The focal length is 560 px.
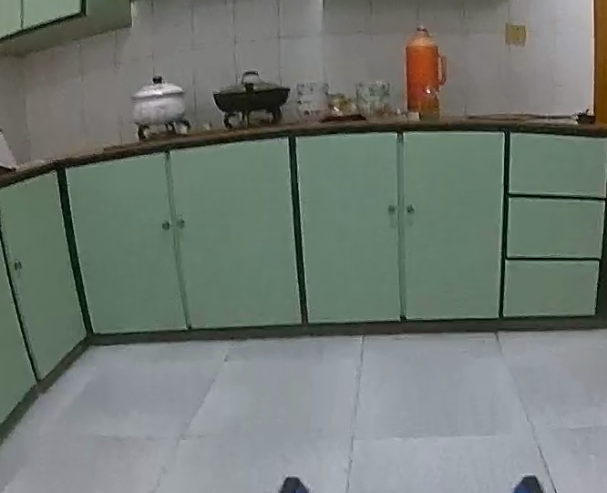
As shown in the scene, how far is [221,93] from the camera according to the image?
212.0 centimetres

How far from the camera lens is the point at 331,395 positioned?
1.662 m

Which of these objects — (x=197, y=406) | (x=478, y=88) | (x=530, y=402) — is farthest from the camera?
(x=478, y=88)

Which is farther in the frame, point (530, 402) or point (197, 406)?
point (197, 406)

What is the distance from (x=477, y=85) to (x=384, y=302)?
105.1 cm

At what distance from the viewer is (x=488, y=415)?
1.448m

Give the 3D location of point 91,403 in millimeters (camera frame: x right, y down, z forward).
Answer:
(-736, 491, 1756)

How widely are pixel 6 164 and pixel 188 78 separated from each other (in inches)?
37.01

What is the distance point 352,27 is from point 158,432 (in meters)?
1.773

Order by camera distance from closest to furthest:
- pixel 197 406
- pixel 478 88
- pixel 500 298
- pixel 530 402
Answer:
pixel 530 402 < pixel 197 406 < pixel 500 298 < pixel 478 88

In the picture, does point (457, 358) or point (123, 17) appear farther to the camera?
point (123, 17)

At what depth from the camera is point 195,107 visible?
2.484 m

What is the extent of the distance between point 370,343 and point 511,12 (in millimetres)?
1544

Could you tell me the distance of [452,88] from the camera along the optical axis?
2.310 meters

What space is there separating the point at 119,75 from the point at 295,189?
1.188 m

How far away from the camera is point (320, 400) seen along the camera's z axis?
64.11 inches

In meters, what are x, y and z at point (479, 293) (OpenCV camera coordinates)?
(0.641, 0.165, 1.969)

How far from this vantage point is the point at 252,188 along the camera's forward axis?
199.5cm

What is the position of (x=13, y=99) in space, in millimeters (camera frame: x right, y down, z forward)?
(-1468, -786, 2482)

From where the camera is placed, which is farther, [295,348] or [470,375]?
[295,348]

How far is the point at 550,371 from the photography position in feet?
5.433

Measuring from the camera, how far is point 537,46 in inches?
86.69

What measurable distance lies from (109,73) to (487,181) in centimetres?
179.7
